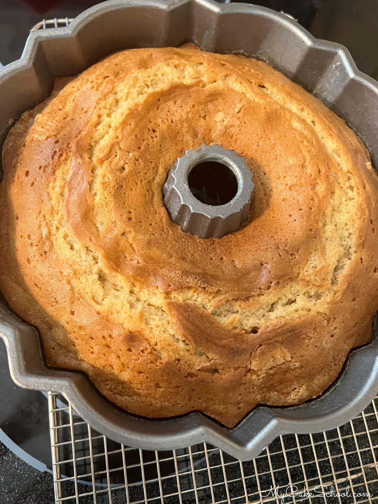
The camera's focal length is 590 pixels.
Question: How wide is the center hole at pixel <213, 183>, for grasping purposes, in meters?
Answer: about 0.030 meters

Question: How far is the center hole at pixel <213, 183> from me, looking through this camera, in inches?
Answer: about 16.0 inches

